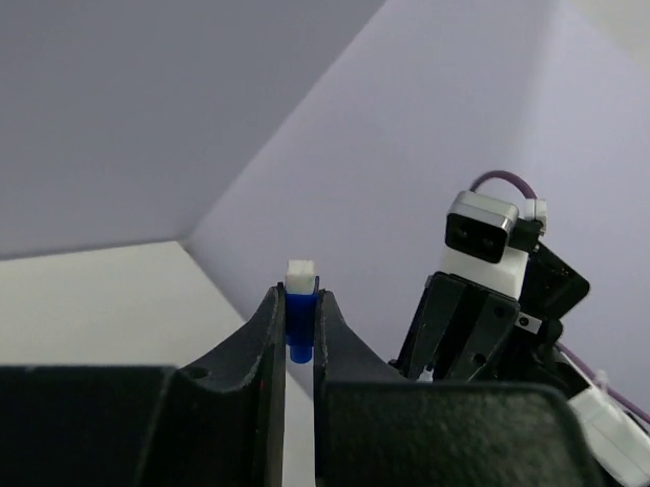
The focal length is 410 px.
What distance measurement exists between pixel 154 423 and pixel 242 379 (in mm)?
39

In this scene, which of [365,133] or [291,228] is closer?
[365,133]

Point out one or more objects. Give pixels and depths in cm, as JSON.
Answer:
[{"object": "blue cap", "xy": [299, 310], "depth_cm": 11.9}]

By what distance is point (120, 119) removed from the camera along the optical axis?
55.7cm

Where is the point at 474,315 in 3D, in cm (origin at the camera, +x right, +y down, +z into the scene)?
(10.1, 4.9, 27.9)

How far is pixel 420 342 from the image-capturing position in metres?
0.27

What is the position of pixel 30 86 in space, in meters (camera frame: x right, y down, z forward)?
(-0.313, -0.167, 0.432)

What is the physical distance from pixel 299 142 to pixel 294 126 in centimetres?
3.6

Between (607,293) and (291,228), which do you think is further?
(291,228)

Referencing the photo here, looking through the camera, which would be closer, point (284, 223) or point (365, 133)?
point (365, 133)

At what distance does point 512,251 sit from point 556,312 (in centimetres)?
9.4

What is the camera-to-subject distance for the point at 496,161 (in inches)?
30.74

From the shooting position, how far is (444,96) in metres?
0.80

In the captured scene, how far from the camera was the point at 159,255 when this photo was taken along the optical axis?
86.6 cm

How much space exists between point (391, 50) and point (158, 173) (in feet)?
1.68

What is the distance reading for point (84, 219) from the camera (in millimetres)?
660

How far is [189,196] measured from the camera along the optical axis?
2.793 ft

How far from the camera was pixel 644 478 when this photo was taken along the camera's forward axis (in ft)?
1.35
